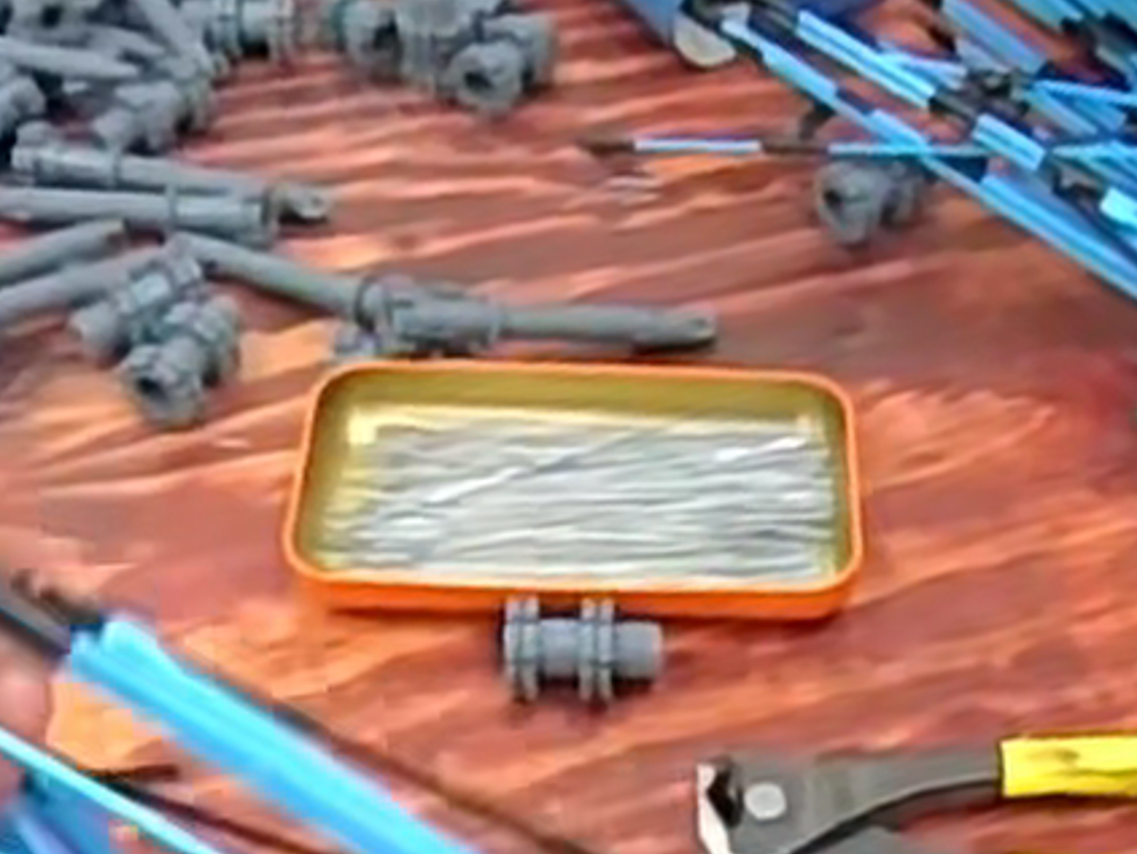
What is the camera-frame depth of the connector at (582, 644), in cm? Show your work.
Edges: (500, 649), (664, 654)
Actual size across the view ≈ 4.0 cm
Apparent size = √((664 - 500)² + (654 - 649)²) = 164 px
Focal length ≈ 2120 px
Distance = focal length · actual size / apparent size = 2120 · 4.0 / 164 = 51.7 cm
